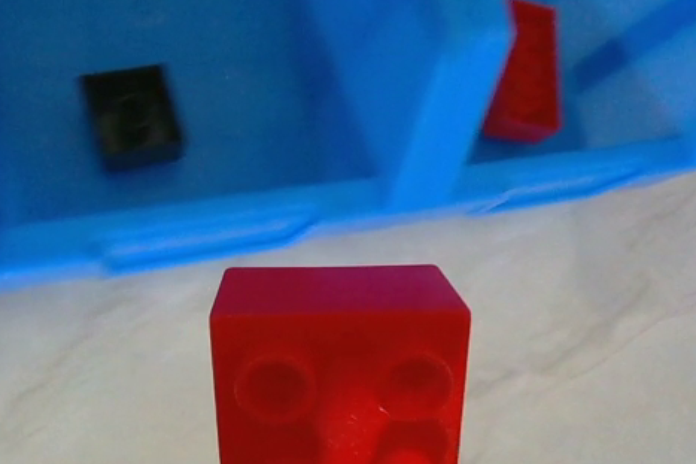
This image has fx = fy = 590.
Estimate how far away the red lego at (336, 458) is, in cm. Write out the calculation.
True size ≈ 3.0 cm
Edge pixels: (221, 458), (456, 458)
Apparent size = 456 - 221 = 235 px
Distance = focal length · true size / apparent size = 590 · 3.0 / 235 = 7.5 cm
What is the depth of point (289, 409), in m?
0.07
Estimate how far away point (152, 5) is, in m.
0.25
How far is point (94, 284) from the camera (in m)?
0.23
